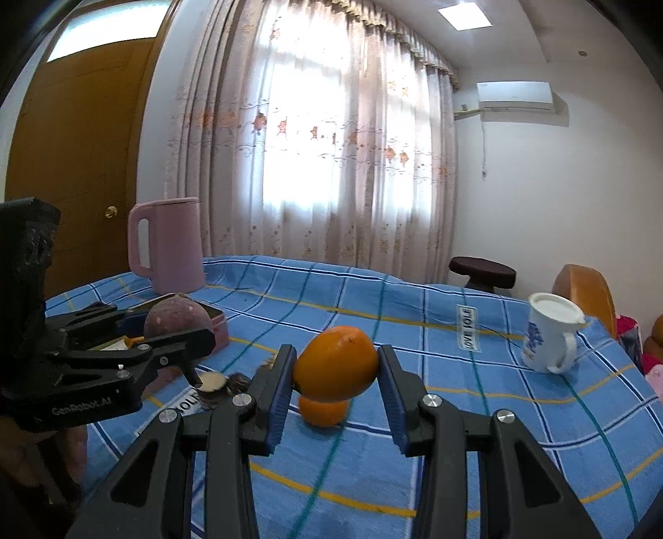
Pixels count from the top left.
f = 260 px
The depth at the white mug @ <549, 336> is 0.25 metres.
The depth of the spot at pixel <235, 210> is 1.12 metres.
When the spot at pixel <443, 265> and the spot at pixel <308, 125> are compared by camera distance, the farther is the spot at pixel <443, 265>.
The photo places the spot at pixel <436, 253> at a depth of 2.28 metres.
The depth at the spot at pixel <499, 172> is 1.89 metres.
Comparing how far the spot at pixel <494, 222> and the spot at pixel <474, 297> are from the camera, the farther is the spot at pixel <494, 222>.
